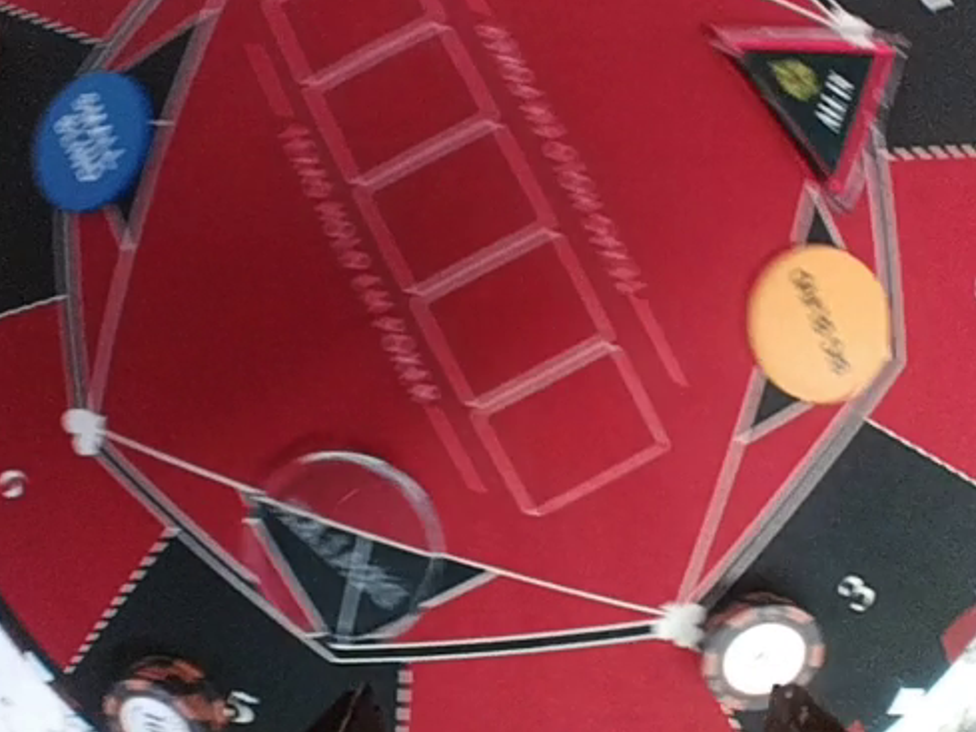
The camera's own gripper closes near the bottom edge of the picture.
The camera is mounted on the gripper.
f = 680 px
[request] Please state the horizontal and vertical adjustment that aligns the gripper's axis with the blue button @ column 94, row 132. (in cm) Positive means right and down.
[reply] [-15.6, -8.7]
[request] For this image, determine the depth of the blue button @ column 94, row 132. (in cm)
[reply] 17.5
